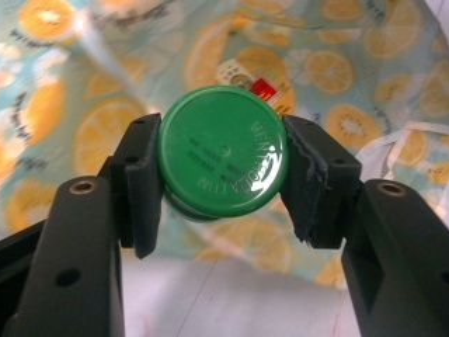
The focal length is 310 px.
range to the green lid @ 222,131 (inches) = 3
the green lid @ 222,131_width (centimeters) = 4
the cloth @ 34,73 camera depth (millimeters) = 243
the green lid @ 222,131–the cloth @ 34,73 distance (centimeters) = 22
